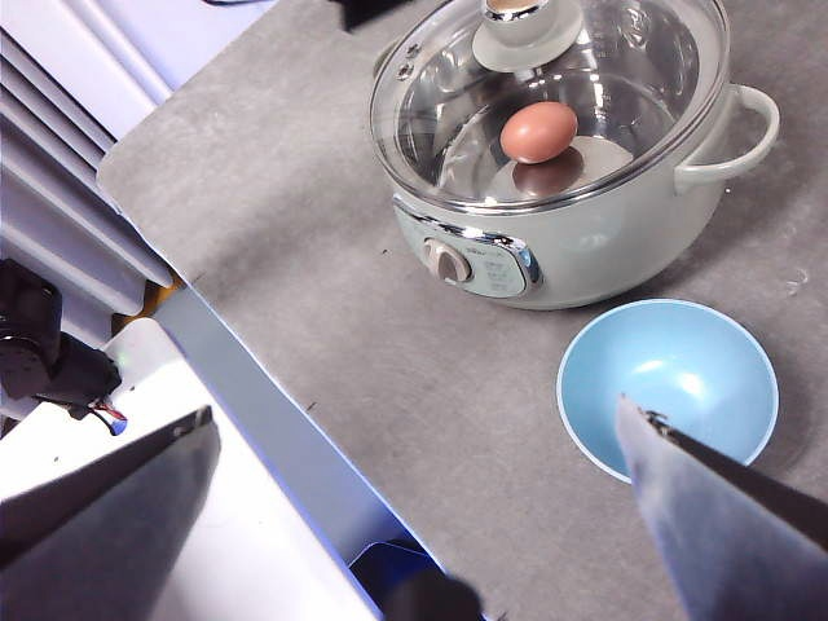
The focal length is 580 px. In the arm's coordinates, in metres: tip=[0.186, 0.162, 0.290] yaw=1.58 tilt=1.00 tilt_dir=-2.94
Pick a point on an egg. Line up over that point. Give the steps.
Egg: pixel (541, 131)
Going straight down, the gripper lands at: (549, 603)
Offset right in the picture: about 0.040 m
Offset up in the picture: about 0.290 m
Picture right, in the arm's axes = (cos(yaw), sin(yaw)) = (cos(1.58), sin(1.58)) = (-0.009, 1.000)
Picture up, in the arm's axes = (-sin(yaw), cos(yaw)) = (-1.000, -0.009)
Move = offset right * picture right + offset up * picture up = 0.040 * (-0.009, 1.000) + 0.290 * (-1.000, -0.009) = (-0.290, 0.037) m
New position = tip + move = (0.186, 0.162) + (-0.290, 0.037) = (-0.104, 0.199) m
Distance to move = sqrt((-0.290)^2 + 0.037^2) = 0.292 m
Lined up to begin with (within 0.02 m)? 0.292 >= 0.02, so no
